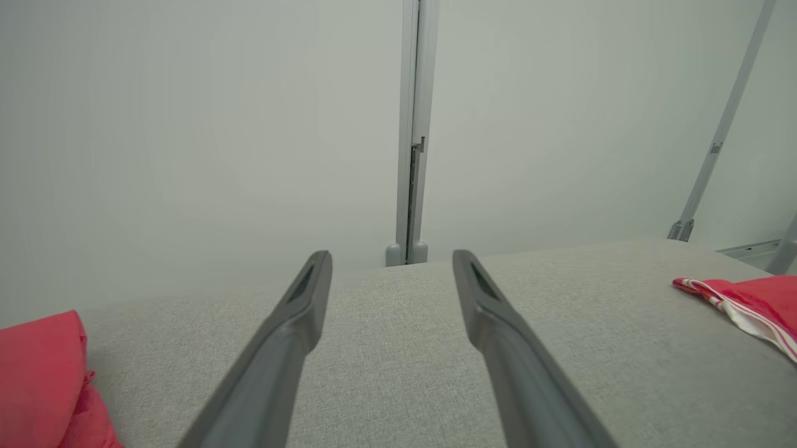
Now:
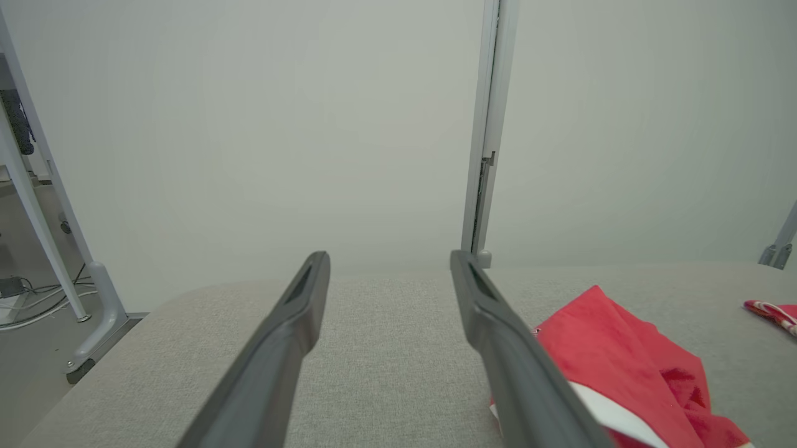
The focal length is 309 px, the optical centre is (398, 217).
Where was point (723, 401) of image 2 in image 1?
[671, 394]
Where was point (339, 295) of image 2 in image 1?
[238, 315]
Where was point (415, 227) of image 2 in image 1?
[343, 222]
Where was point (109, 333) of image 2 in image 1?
out of view
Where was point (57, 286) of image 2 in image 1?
out of view
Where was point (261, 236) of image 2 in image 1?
[156, 243]
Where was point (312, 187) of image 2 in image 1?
[216, 182]
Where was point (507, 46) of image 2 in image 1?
[432, 22]
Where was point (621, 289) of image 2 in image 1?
[556, 276]
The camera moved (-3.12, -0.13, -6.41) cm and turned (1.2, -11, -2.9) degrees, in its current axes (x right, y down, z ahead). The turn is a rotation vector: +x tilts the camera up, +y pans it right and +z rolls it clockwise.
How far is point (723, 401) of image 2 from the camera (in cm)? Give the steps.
In image 1: (671, 394)
Lens distortion: too large to triangulate
Depth by eye: about 25.3 cm
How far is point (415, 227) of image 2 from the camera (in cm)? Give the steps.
In image 1: (343, 222)
Lens distortion: small
Corrected for the turn = (343, 222) rotated by (-1.2, 11, 2.9) degrees = (403, 227)
Shift in x = 403 - 415 = -12 px
Pixels from centre = 403 - 398 = 5 px
Depth = (focal length * move right - pixels from centre * move ahead) / shift = (309 * (-3.12) - 5 * (-6.41)) / (-12) = (-964.08 - (-32.05)) / (-12) = -932.03 / (-12) = 77.7 cm
